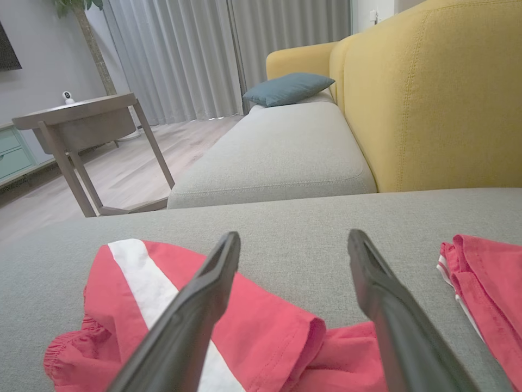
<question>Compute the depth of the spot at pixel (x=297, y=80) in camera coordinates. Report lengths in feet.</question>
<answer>about 5.7 ft</answer>
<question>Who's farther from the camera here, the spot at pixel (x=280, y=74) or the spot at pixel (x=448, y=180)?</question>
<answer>the spot at pixel (x=280, y=74)</answer>
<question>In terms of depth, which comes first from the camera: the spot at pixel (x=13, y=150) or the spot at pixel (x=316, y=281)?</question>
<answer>the spot at pixel (x=316, y=281)</answer>
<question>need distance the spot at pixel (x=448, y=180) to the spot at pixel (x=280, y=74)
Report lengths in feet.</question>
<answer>about 8.2 ft</answer>
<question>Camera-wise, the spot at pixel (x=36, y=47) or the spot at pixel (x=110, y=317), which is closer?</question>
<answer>the spot at pixel (x=110, y=317)</answer>
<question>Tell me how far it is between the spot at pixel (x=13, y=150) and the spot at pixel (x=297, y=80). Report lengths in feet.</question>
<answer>about 6.9 ft</answer>
